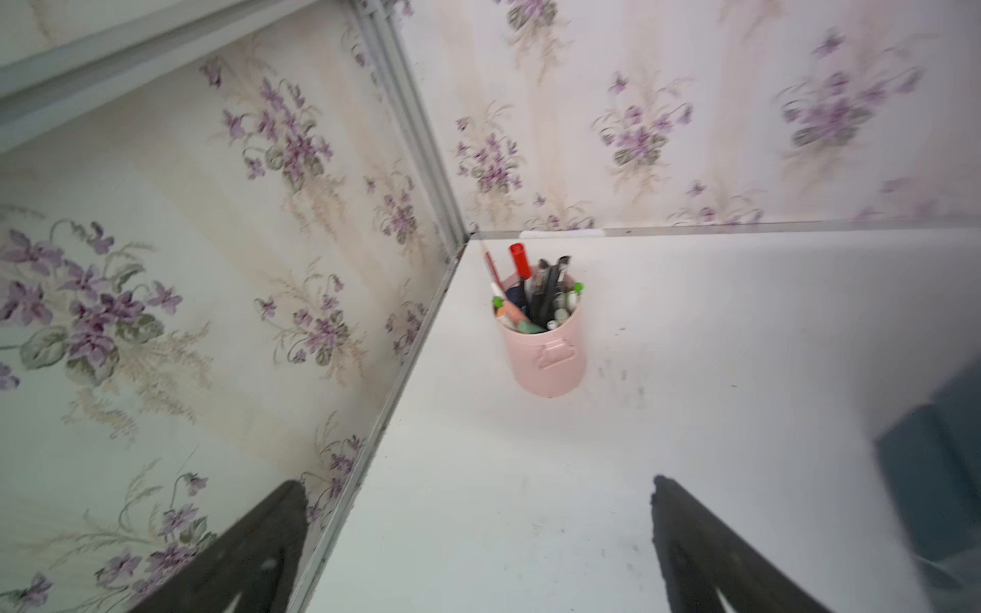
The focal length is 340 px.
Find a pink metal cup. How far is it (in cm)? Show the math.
Position in the image: (546, 356)
Endpoints: (511, 366), (582, 342)
Span in pixels = sqrt((582 - 511)^2 + (366 - 342)^2) = 75 px
Real span: about 8.3 cm
Distance from the camera = focal length * real span / span in pixels = 340 * 8.3 / 75 = 37.6 cm
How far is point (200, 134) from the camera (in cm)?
29.1
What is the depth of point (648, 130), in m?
0.478
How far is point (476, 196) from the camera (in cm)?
62.5
